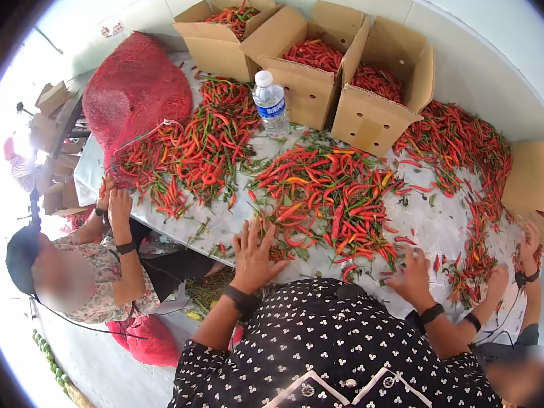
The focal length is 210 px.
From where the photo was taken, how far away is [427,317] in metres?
0.296

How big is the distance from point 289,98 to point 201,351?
1.792 feet

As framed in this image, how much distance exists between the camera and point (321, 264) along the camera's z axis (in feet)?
1.524

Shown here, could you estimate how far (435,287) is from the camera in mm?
413

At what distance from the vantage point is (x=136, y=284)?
0.489 m

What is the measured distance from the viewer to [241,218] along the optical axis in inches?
19.70

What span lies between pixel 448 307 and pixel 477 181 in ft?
1.459

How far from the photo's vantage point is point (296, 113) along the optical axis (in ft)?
1.638

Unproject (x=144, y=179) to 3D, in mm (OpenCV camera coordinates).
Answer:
(-396, -82, 559)

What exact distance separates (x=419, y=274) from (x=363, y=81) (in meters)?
0.485

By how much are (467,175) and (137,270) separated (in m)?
1.081

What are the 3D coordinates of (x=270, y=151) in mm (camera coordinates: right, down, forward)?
(-6, -137, 534)

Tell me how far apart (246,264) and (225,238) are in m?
0.100

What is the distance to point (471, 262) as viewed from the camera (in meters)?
0.404

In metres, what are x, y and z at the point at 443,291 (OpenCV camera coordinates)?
(0.484, 0.244, 0.406)

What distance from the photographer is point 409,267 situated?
16.07 inches

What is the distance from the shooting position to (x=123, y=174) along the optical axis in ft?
1.864

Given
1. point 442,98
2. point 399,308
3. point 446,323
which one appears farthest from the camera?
point 442,98

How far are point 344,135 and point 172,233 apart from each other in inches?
20.17

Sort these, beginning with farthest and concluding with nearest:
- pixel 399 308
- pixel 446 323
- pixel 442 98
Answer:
pixel 442 98 > pixel 399 308 > pixel 446 323

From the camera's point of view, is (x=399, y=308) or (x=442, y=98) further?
(x=442, y=98)

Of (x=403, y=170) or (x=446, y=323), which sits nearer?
(x=446, y=323)
